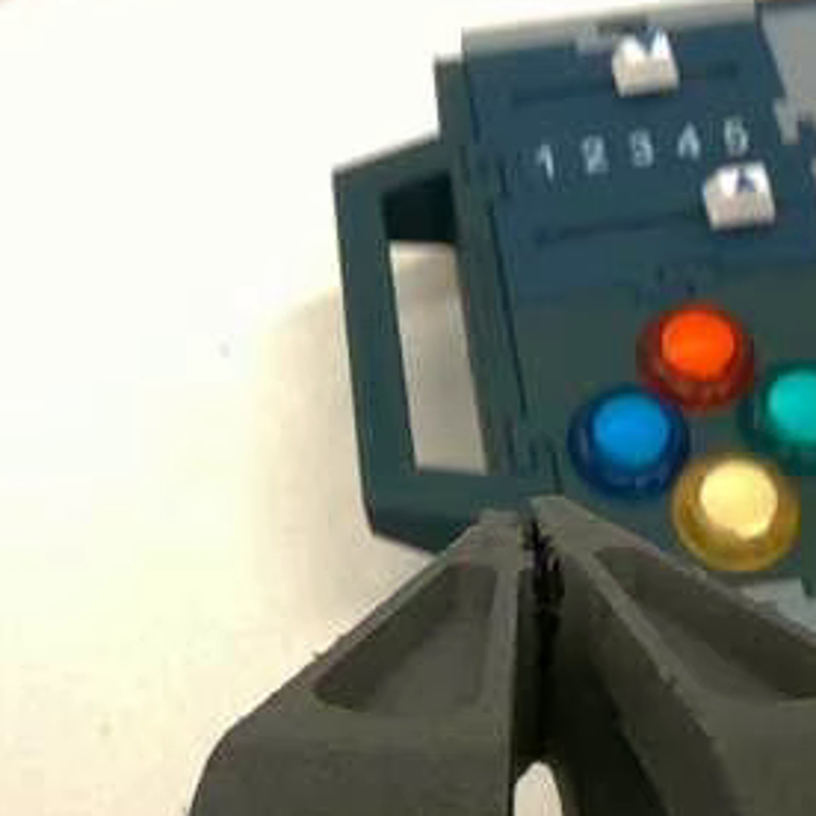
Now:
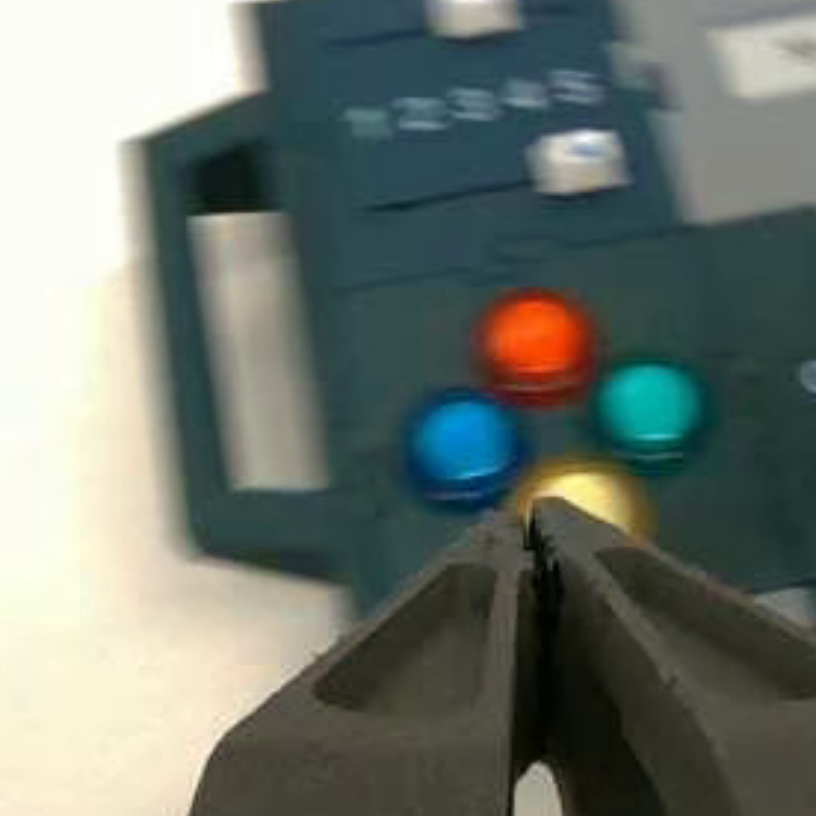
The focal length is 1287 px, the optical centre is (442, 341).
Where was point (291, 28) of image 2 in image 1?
[483, 83]
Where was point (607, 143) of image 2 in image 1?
[768, 183]
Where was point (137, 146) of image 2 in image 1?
[341, 176]
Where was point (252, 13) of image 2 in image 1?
[452, 69]
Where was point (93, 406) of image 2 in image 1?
[277, 424]
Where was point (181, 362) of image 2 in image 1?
[375, 358]
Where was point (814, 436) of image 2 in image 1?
out of view
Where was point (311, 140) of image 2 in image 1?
[497, 175]
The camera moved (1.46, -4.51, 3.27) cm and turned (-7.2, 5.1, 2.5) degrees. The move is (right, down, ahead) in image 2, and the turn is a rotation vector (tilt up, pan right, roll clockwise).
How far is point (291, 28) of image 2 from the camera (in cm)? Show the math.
Same point in image 1: (483, 83)
Lens distortion: small
Corrected for the turn = (483, 83) rotated by (7.2, -5.1, -2.5) degrees = (352, -90)
Parallax in y = -90 − 28 = -118 px
Pixels from centre = -90 − 341 = -431 px
Depth = (focal length × move down − pixels from centre × move ahead) ÷ parallax = (1287 × (-4.51) − (-431) × 3.27) ÷ (-118) = (-5804.37 − (-1409.37)) ÷ (-118) = -4395 ÷ (-118) = 37.2 cm
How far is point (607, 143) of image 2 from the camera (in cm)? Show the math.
Same point in image 1: (768, 183)
Lens distortion: small
Corrected for the turn = (768, 183) rotated by (7.2, -5.1, -2.5) degrees = (644, 8)
Parallax in y = 8 − 143 = -135 px
Pixels from centre = 8 − 341 = -333 px
Depth = (focal length × move down − pixels from centre × move ahead) ÷ parallax = (1287 × (-4.51) − (-333) × 3.27) ÷ (-135) = (-5804.37 − (-1088.91)) ÷ (-135) = -4715.46 ÷ (-135) = 34.9 cm
